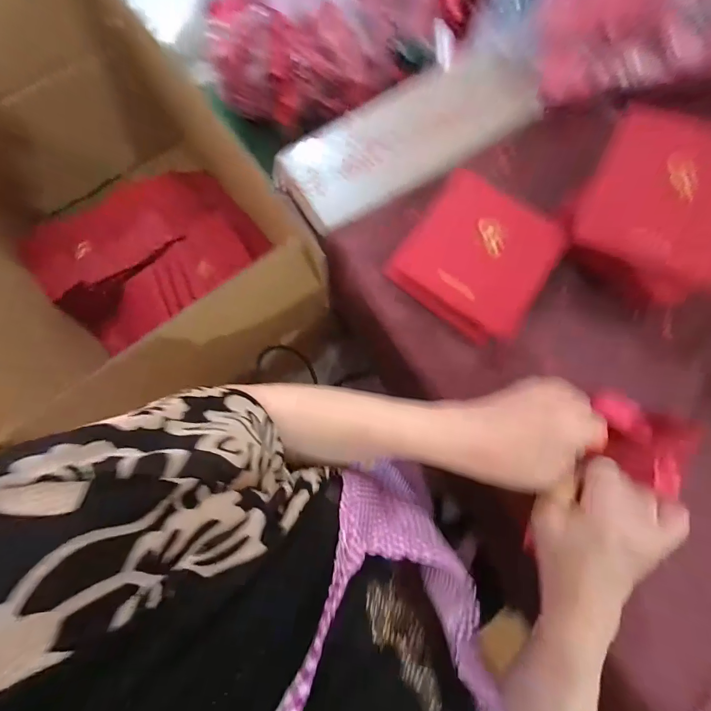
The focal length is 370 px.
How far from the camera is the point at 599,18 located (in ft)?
1.368

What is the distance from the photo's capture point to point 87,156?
788 mm

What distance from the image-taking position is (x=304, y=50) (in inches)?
24.83

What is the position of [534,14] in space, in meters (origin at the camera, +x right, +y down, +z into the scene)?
(0.222, -0.421, 0.452)

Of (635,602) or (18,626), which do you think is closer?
(18,626)

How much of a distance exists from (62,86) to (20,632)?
92.3 cm

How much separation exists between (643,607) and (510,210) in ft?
1.529

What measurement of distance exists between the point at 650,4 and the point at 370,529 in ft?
1.959

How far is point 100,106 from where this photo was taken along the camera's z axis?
29.21 inches

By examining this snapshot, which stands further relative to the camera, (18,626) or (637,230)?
(637,230)

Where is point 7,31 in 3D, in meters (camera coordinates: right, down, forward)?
(-0.542, -0.505, 0.583)

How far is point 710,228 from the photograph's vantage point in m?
0.350

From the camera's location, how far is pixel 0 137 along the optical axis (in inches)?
26.82

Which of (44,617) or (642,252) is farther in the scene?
(642,252)

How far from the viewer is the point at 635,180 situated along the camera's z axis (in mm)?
385

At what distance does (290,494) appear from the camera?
0.232 meters

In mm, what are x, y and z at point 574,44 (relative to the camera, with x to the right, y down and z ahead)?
(263, -372, 436)

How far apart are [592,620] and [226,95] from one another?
0.931 metres

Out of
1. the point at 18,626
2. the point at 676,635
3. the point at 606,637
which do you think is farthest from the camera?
the point at 676,635

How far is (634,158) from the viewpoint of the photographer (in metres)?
0.377

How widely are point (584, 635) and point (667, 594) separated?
211mm

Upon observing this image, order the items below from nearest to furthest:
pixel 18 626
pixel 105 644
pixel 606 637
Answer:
pixel 18 626 → pixel 105 644 → pixel 606 637

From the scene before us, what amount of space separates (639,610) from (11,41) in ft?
3.898
